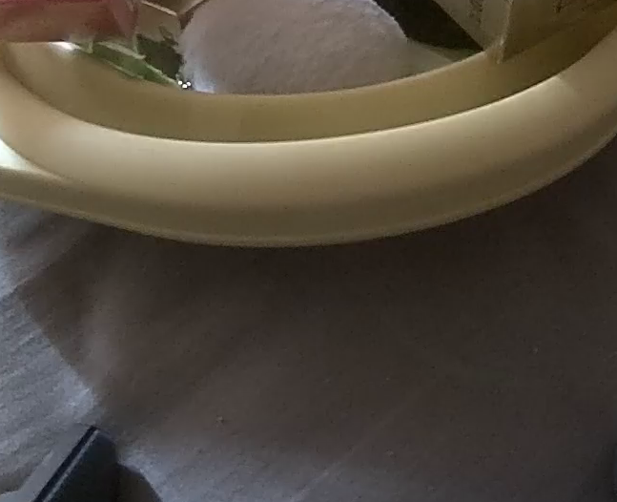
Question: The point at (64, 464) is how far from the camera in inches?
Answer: 3.7 inches.

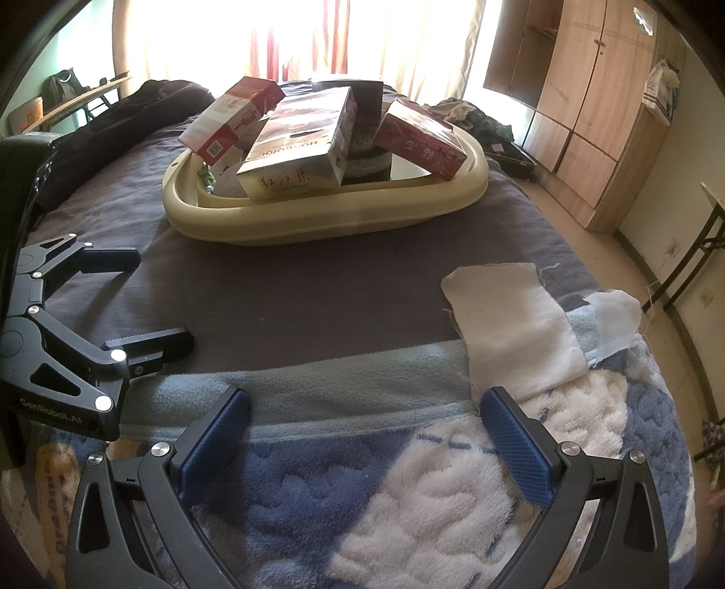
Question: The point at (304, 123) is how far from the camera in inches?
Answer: 5.6 inches.

